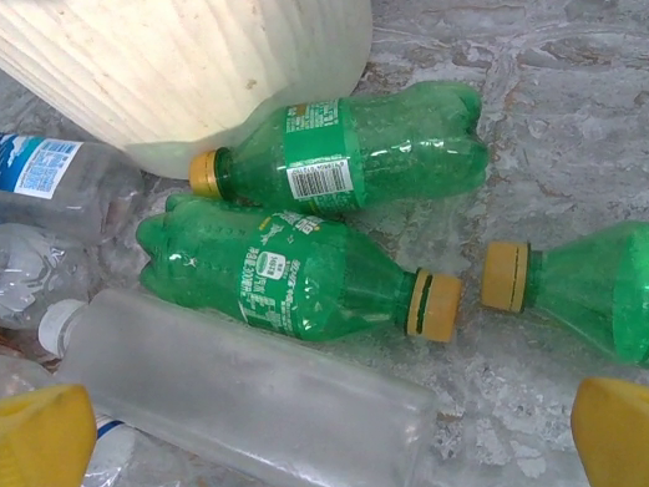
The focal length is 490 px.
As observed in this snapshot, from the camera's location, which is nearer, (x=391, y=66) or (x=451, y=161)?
(x=451, y=161)

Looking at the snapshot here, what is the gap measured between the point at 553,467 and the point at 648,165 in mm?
163

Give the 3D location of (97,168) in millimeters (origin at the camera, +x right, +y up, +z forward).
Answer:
(-136, 45, 289)

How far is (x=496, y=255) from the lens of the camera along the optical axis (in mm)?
214

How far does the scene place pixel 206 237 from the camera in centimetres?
23.5

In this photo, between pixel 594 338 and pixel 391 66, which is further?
pixel 391 66

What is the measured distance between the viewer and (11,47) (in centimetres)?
20.1

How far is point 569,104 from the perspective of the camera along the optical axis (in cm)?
27.9

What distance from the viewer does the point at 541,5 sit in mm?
310

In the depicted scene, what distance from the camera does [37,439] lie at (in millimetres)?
80

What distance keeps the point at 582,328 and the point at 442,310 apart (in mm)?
57

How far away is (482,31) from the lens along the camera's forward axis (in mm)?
313

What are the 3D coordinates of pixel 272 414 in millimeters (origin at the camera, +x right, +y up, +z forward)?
(-21, -69, 200)

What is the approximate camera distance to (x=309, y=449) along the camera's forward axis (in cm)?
19.3

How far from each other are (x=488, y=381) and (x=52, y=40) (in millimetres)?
244

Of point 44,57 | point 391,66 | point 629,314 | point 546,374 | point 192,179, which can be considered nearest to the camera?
point 629,314

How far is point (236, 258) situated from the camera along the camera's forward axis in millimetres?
224

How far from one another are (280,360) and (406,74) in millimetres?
206

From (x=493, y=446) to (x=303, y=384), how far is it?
0.315ft

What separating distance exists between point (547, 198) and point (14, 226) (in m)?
0.301

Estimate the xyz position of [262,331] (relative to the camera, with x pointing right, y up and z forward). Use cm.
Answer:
(-2.9, -4.0, 22.6)

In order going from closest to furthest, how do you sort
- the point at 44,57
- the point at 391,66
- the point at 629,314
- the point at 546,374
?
the point at 629,314, the point at 44,57, the point at 546,374, the point at 391,66

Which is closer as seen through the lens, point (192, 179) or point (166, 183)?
point (192, 179)
